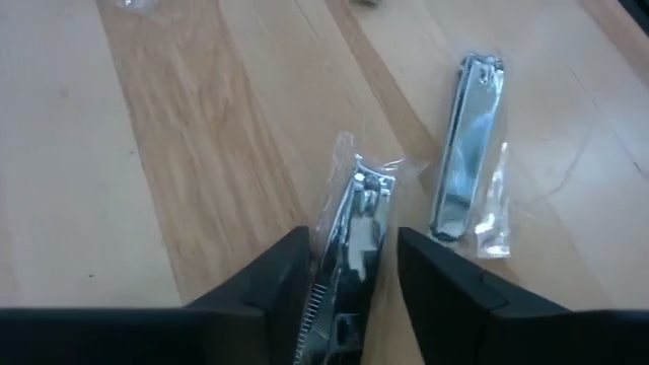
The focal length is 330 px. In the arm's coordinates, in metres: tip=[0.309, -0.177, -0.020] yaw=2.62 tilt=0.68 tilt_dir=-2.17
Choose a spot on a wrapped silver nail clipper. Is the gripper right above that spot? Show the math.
Wrapped silver nail clipper: pixel (355, 228)
Where the gripper would land: (357, 242)
Error right in the picture ≈ -0.004 m
Error up in the picture ≈ 0.000 m
Picture right, in the arm's axes = (cos(yaw), sin(yaw)) = (cos(2.62), sin(2.62)) = (-0.867, 0.498)
Picture up, in the arm's axes = (-sin(yaw), cos(yaw)) = (-0.498, -0.867)
Move = error right × picture right + error up × picture up = -0.004 × (-0.867, 0.498) + 0.000 × (-0.498, -0.867) = (0.003, -0.002) m
New position = tip + move = (0.309, -0.177) + (0.003, -0.002) = (0.312, -0.179) m
Length of the move = √(0.003² + (-0.002)²) = 0.004 m
Lined up (within 0.02 m)? 0.004 < 0.02, so yes
